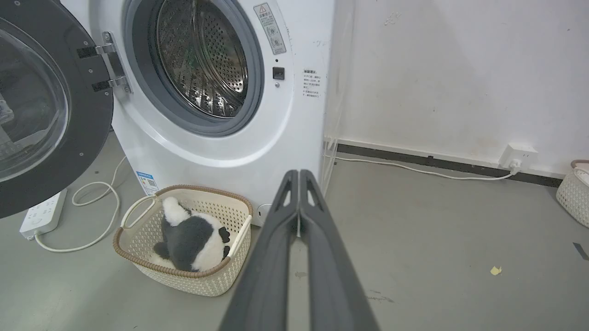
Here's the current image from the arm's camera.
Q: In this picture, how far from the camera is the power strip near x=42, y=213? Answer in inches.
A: 29.0 inches
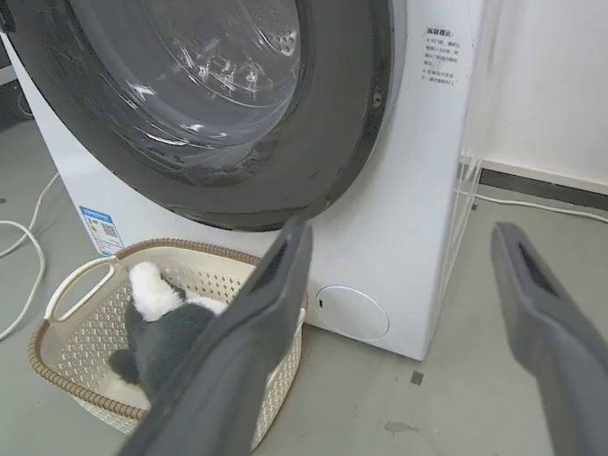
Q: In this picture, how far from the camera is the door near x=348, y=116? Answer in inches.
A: 15.4 inches
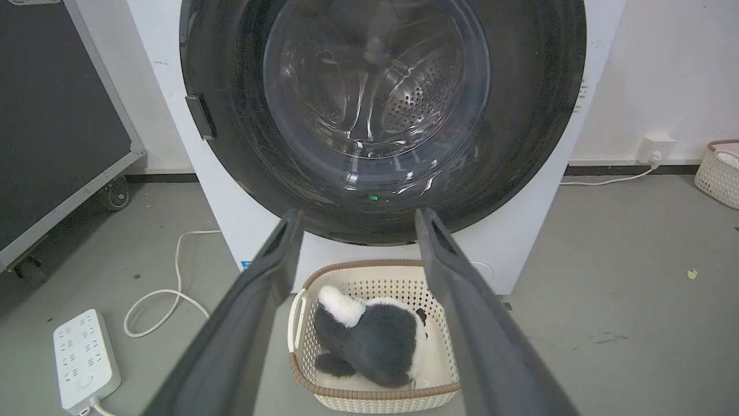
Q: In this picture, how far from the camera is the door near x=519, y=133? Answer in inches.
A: 14.3 inches
